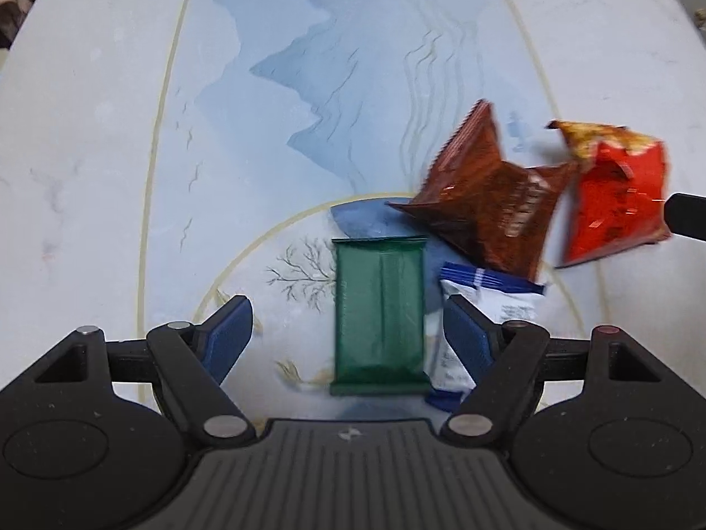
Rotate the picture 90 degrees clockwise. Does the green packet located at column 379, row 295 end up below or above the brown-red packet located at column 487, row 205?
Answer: above
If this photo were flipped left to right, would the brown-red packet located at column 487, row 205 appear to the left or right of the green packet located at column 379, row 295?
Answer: left
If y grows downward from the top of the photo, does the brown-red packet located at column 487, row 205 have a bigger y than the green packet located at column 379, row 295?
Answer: no
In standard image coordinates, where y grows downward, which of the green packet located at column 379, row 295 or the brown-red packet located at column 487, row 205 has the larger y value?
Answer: the green packet
